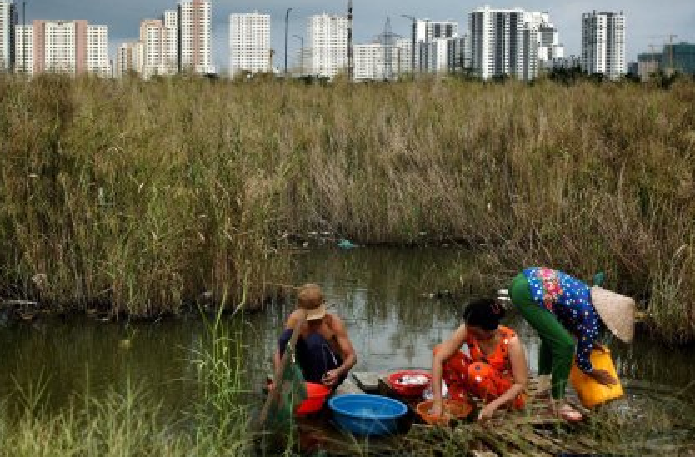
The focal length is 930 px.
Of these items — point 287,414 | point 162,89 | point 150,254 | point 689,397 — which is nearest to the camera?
point 287,414

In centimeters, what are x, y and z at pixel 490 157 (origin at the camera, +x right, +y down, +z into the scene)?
(162, -81, 1065)

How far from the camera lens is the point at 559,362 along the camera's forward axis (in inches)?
203

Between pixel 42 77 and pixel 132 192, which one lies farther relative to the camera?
pixel 42 77

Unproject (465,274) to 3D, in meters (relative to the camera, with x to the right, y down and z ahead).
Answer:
(1.11, 0.43, 8.82)

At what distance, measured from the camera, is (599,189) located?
28.1ft

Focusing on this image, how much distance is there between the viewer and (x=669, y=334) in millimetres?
6973

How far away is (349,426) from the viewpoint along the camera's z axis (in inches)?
196

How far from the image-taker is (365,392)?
5.78m

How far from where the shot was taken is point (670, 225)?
741 centimetres

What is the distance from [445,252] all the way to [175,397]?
5205 millimetres

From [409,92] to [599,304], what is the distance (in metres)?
8.68

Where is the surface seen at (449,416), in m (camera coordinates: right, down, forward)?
(0.51, 0.95, 4.77)

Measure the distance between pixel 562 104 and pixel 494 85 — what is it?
2699 mm

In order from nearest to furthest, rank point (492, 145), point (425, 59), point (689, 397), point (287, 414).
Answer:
1. point (287, 414)
2. point (689, 397)
3. point (492, 145)
4. point (425, 59)

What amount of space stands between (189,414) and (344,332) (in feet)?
3.71

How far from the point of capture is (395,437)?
4.89 m

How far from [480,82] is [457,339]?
11.7 meters

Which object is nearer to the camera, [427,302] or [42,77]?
[427,302]

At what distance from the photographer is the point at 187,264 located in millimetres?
7432

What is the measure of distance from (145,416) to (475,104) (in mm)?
8064

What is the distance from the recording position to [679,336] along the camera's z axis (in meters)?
6.99

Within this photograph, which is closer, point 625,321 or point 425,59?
point 625,321
